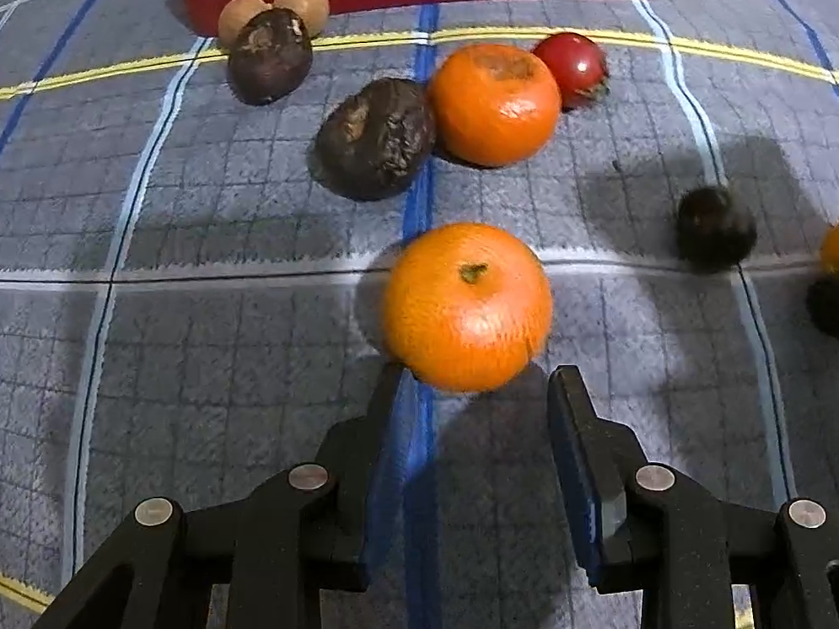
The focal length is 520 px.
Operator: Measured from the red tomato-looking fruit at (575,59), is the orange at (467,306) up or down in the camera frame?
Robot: Down.
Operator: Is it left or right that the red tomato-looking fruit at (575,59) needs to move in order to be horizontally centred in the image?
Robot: Left.
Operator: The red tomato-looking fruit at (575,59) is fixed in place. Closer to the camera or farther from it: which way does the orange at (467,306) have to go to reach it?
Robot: Farther.
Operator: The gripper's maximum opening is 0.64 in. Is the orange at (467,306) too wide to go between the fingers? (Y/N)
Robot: Y.
